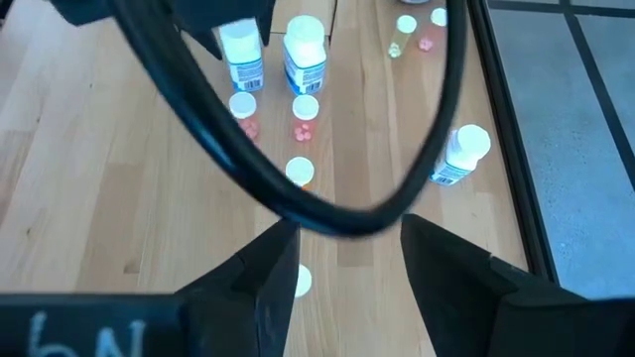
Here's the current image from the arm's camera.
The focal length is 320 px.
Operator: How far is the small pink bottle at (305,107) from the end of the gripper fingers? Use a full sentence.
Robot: The distance separating the small pink bottle at (305,107) from the fingertips is 0.236 m.
